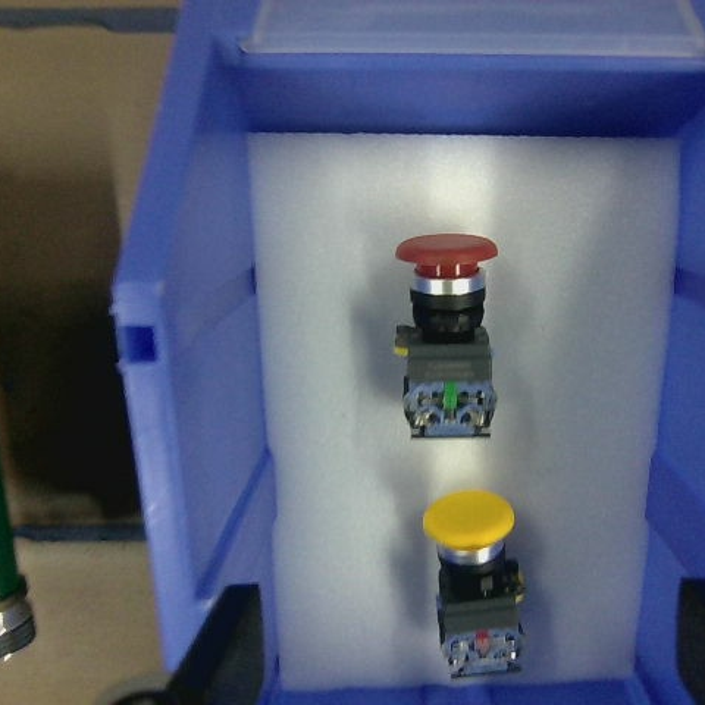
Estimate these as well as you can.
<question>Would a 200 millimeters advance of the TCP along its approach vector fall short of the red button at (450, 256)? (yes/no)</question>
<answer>No</answer>
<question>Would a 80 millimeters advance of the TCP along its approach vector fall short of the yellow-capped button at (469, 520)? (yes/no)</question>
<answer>Yes</answer>
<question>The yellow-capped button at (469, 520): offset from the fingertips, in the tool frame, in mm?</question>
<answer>Right 10 millimeters, down 27 millimeters, forward 126 millimeters</answer>
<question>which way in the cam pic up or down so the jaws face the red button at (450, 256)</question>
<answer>Up</answer>
